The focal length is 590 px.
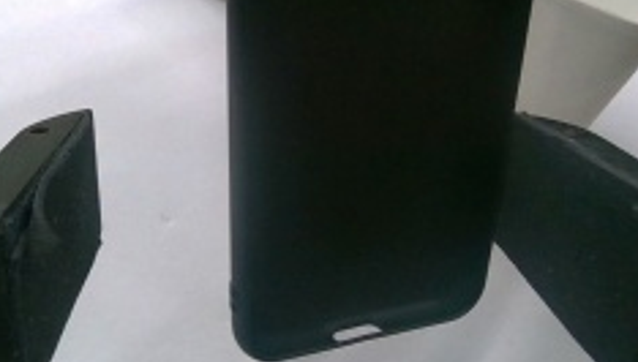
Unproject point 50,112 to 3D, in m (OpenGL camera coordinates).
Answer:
(-0.126, 0.032, -0.262)

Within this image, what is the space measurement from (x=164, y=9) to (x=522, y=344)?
0.858 feet

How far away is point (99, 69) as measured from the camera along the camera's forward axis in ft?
0.96

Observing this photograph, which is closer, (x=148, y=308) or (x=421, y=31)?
(x=421, y=31)

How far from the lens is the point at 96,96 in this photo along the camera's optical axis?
0.28m

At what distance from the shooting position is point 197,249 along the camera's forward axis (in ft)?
0.76

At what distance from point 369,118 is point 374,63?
0.01 m

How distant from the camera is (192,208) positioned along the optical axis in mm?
246

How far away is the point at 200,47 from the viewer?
0.33 m

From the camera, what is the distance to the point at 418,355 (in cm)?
22.7

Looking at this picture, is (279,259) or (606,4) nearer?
(279,259)

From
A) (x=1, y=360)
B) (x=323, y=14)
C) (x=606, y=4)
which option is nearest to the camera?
(x=1, y=360)

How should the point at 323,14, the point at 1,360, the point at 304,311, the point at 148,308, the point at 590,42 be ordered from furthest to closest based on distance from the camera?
the point at 590,42 → the point at 148,308 → the point at 304,311 → the point at 323,14 → the point at 1,360

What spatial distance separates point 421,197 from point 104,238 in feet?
0.41

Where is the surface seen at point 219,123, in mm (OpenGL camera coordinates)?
(-49, 28, -288)

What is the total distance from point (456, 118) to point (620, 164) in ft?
0.23

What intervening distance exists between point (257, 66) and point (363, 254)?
0.06 meters

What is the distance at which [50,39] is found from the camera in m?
0.30

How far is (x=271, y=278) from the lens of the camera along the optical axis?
15.0 centimetres

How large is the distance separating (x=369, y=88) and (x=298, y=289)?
55 millimetres

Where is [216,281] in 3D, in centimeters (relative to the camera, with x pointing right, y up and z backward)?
(-3.9, -3.8, -22.3)

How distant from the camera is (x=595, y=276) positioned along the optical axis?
8.9cm

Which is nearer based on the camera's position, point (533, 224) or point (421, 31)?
point (533, 224)
